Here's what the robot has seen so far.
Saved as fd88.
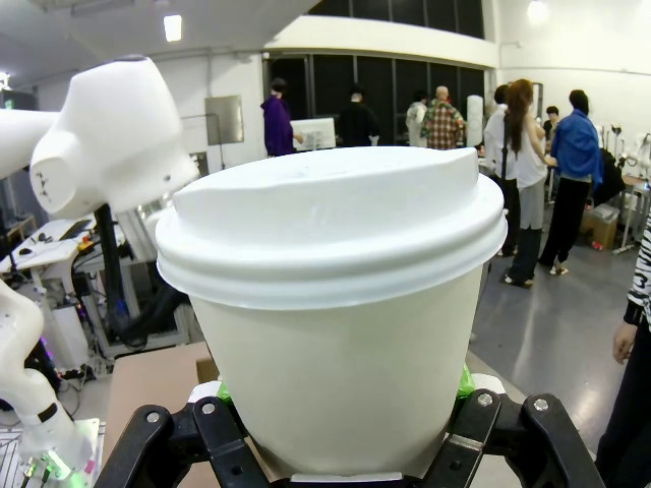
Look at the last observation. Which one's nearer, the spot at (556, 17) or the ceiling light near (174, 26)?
The ceiling light near (174, 26)
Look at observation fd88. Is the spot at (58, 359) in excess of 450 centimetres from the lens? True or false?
False
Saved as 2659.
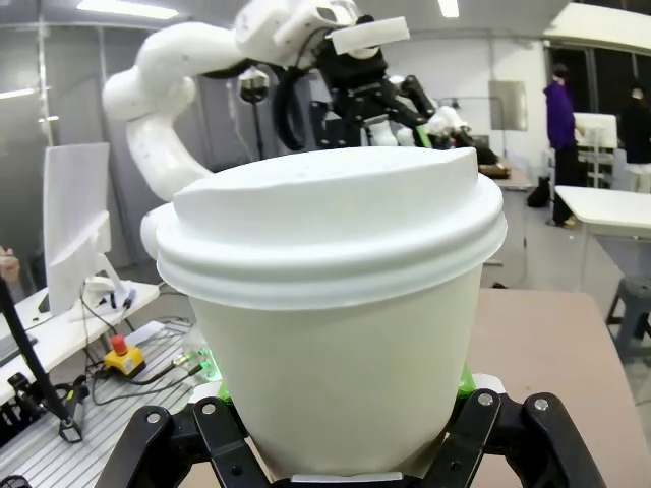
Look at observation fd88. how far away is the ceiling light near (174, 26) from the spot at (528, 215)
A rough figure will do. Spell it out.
Four hundred twenty centimetres
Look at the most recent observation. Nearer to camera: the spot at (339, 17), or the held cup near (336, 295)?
The held cup near (336, 295)
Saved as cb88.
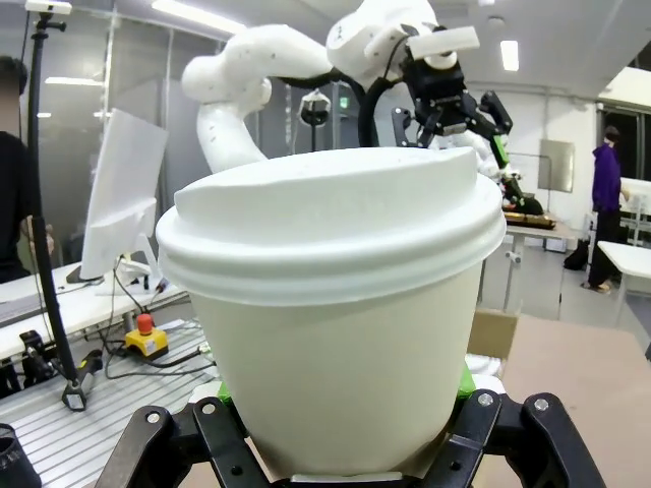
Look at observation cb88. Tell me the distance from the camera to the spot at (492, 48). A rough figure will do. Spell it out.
Three hundred fifty centimetres
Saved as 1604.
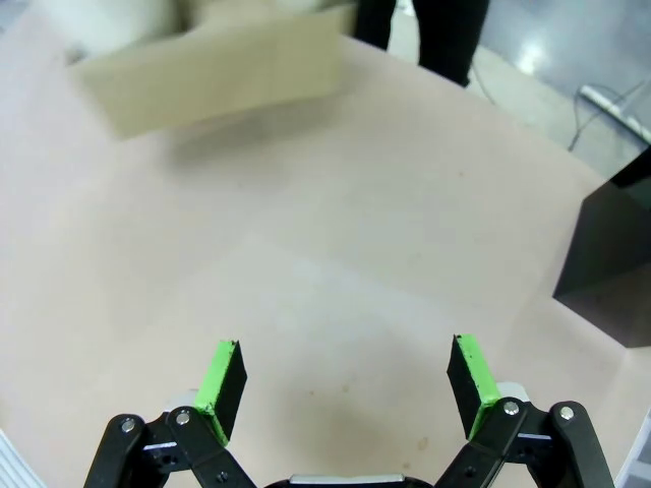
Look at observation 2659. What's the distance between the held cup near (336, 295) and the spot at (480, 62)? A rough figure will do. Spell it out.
Six hundred fifty-two centimetres
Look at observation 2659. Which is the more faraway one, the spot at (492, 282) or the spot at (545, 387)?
The spot at (492, 282)
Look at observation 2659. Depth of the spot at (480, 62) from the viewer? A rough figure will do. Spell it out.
Five hundred nineteen centimetres
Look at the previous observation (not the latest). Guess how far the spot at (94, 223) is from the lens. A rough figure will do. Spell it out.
Sixty-seven centimetres
